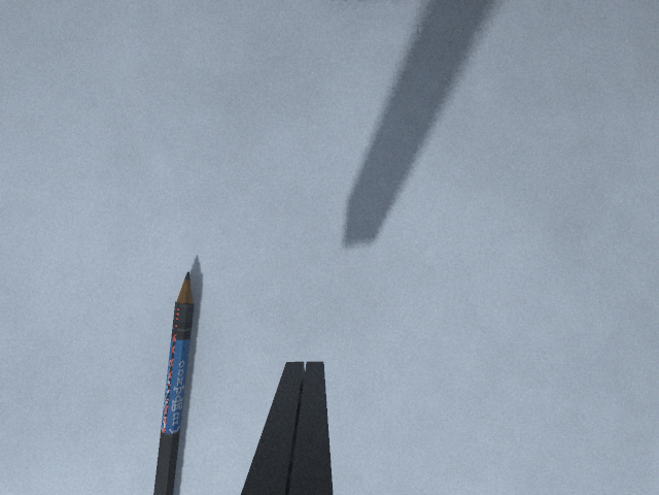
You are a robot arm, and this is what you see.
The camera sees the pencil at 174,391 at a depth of 142 millimetres.
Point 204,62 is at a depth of 151 millimetres.
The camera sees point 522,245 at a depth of 160 millimetres.
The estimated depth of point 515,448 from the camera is 158 millimetres.
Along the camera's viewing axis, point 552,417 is 159 millimetres out.
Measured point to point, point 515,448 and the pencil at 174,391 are 138 millimetres apart.
